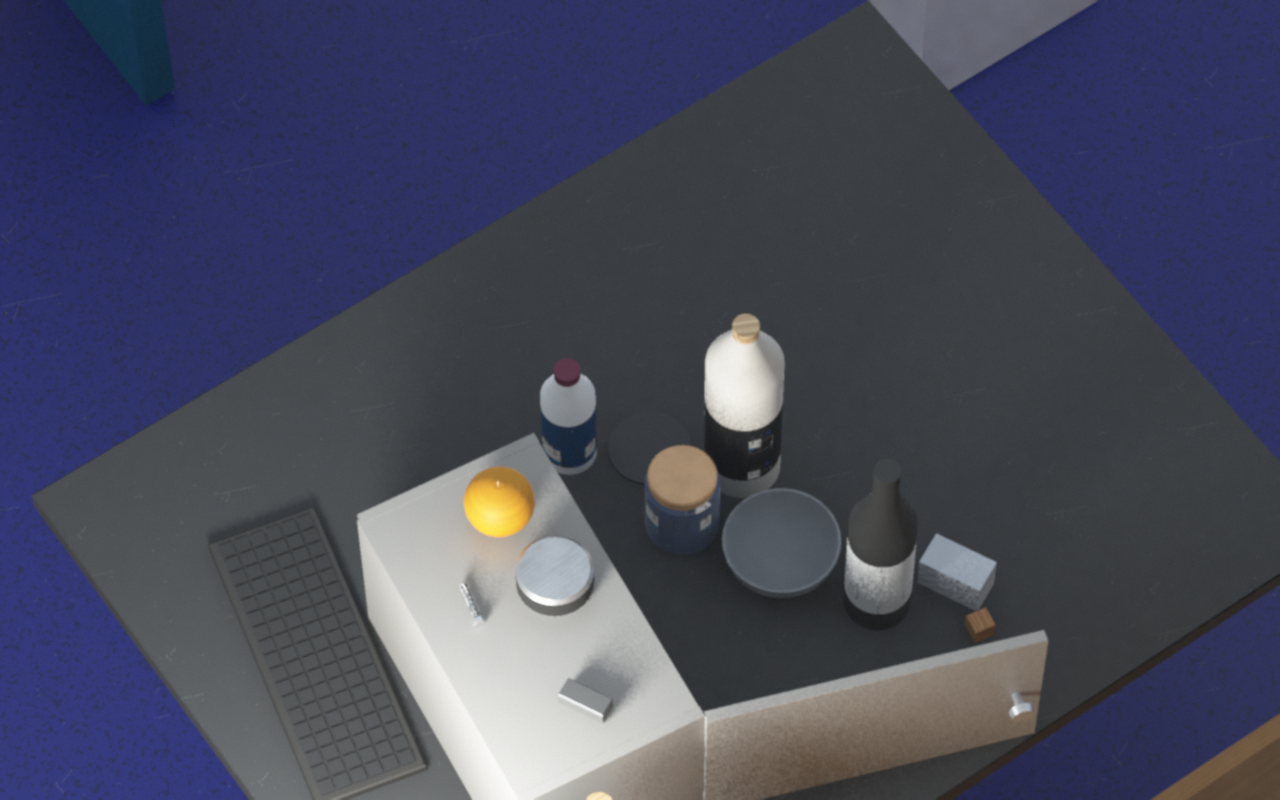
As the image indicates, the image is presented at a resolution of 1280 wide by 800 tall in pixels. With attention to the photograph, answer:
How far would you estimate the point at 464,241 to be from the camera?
5.617 metres

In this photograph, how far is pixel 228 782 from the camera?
6.147m

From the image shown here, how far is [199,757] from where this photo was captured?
20.228 feet

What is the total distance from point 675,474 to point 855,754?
38.3cm

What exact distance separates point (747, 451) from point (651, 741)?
0.454 metres

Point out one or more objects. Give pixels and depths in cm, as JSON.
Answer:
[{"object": "block", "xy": [585, 700], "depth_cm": 503.2}, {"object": "bowl", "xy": [781, 542], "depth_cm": 540.4}]

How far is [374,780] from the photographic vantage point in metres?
5.244

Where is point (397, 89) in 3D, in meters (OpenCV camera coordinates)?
(-0.344, -0.440, 6.694)

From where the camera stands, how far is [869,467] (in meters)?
5.458

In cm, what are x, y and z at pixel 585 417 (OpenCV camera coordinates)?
(-6.2, 2.0, 535.6)

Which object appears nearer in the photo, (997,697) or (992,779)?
(997,697)

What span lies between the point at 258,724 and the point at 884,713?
2.337 feet

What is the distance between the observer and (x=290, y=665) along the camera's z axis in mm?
5313

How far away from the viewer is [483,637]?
16.708ft

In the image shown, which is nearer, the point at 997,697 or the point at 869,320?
the point at 997,697

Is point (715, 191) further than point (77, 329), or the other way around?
point (77, 329)

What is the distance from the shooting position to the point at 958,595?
535.5 centimetres

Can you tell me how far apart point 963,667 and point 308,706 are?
74.9 cm
